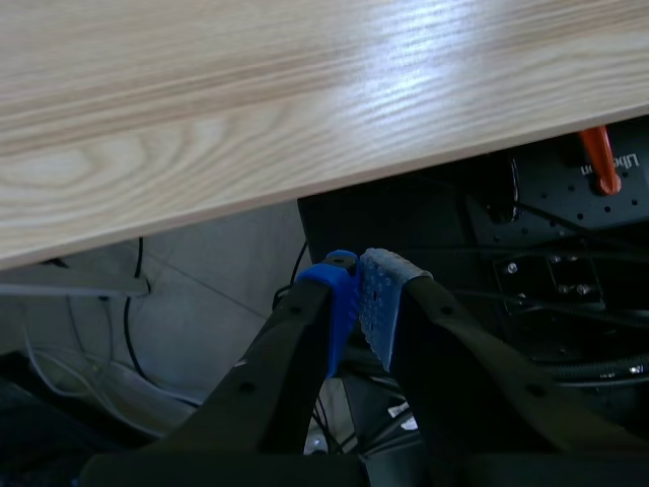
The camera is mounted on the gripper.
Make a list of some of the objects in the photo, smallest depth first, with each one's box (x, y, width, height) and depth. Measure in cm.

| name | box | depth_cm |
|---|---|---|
| black cable | [557, 373, 92, 16] | 31.4 |
| black cable | [532, 354, 117, 27] | 33.0 |
| black cable | [448, 288, 201, 43] | 34.9 |
| black cable | [361, 430, 62, 29] | 35.5 |
| red lever handle | [579, 126, 43, 70] | 38.5 |
| black cable | [416, 175, 226, 75] | 39.1 |
| black perforated metal plate | [468, 118, 181, 128] | 39.9 |
| white cable | [37, 352, 127, 85] | 82.7 |

